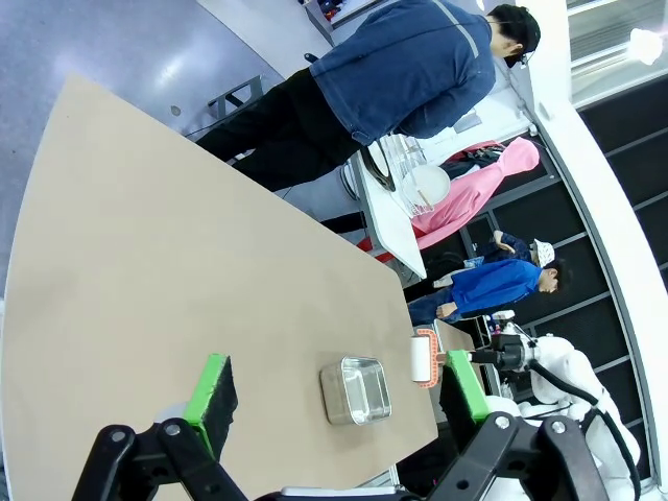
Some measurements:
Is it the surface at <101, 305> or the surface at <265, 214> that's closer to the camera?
The surface at <101, 305>.
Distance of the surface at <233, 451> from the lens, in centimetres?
42.3 cm.
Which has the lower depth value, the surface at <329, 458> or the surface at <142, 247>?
The surface at <142, 247>.
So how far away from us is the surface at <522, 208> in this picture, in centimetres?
427.6 cm.
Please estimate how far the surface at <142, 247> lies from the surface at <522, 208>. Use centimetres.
466.9 cm.
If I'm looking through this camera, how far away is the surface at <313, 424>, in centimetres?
59.0 cm.
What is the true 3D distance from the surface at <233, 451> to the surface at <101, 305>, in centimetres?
24.0 cm.
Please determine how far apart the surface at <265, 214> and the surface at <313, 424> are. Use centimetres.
39.0 cm.
